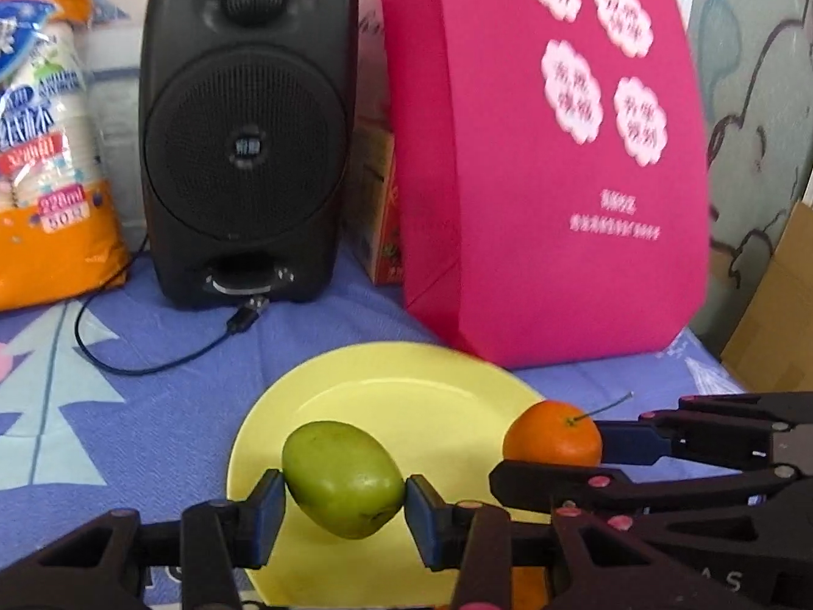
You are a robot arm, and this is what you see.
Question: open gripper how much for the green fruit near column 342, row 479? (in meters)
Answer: 0.044

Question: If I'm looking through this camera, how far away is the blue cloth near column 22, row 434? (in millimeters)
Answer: 198

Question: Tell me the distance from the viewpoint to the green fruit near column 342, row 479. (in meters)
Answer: 0.140

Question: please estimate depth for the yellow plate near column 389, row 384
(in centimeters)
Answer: 25.7

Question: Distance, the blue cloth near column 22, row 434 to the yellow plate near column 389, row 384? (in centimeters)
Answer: 20.7

